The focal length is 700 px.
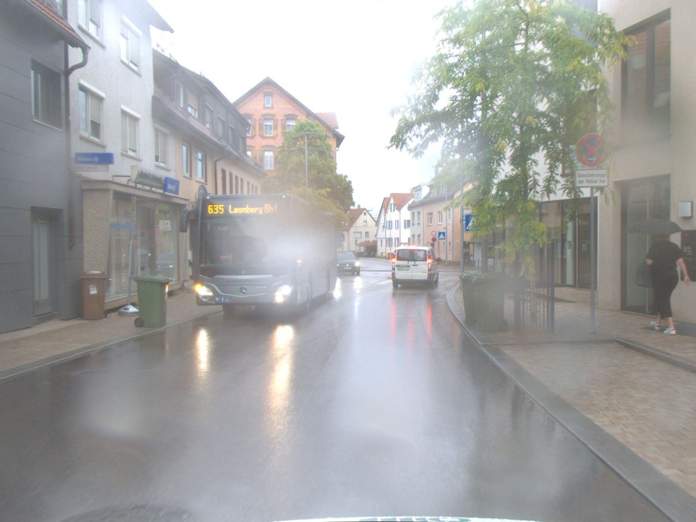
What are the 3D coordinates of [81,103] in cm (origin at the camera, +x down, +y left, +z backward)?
(-418, 740, -1989)

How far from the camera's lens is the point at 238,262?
17.5 meters

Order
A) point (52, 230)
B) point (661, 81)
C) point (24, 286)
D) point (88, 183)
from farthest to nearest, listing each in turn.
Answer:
point (88, 183) > point (52, 230) > point (24, 286) > point (661, 81)

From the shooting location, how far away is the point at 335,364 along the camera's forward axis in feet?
32.7

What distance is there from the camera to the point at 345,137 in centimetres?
6899

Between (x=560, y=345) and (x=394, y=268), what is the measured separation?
19.8 metres

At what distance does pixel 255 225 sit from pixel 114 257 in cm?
508

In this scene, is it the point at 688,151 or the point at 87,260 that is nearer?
the point at 688,151

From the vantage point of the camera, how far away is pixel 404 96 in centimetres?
1305

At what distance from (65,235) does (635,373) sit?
41.1ft

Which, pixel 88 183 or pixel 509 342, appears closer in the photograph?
pixel 509 342

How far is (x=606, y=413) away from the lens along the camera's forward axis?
22.2 feet

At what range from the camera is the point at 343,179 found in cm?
6233

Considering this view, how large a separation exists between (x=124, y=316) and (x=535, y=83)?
11.2m

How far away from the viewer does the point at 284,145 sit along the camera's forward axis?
65.0 metres

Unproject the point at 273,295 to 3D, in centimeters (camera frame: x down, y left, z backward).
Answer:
(79, 182, -1724)

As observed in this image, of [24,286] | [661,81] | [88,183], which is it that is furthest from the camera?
[88,183]

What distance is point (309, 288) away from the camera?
19665mm

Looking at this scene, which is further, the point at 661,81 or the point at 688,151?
the point at 688,151

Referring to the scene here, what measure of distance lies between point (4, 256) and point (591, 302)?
1322 cm

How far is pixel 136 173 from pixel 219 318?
4721 millimetres

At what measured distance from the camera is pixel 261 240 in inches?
684

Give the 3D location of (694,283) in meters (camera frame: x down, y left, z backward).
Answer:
(0.42, -6.57, -13.07)
